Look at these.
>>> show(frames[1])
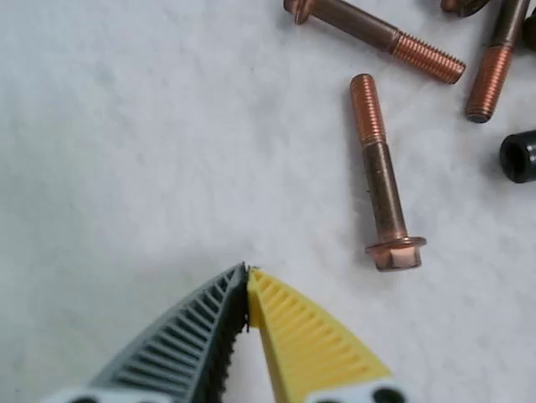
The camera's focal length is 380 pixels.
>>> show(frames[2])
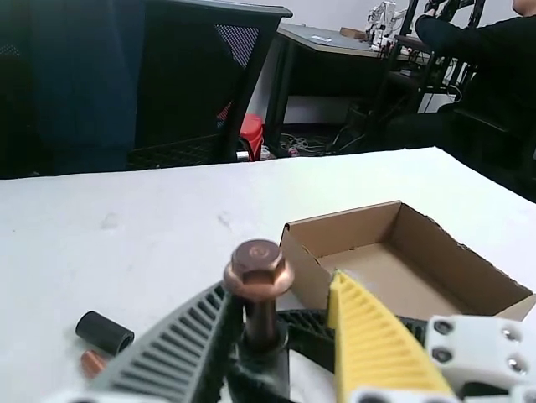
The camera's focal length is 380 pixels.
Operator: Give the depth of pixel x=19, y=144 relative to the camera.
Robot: around 60.9 centimeters
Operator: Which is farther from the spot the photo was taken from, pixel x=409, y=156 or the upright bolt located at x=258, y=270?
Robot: pixel x=409, y=156
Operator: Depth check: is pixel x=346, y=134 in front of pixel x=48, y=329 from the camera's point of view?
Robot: no
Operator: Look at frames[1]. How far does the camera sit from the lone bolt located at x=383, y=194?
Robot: around 14.6 centimeters
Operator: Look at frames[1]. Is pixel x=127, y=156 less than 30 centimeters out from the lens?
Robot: yes
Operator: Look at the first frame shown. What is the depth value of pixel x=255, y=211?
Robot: around 15.8 centimeters
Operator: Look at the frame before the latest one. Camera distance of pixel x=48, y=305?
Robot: around 16.1 centimeters
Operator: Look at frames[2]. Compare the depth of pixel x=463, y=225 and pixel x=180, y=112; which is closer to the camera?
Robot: pixel x=463, y=225
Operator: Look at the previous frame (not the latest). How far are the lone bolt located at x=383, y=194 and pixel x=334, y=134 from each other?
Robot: around 3.4 centimeters
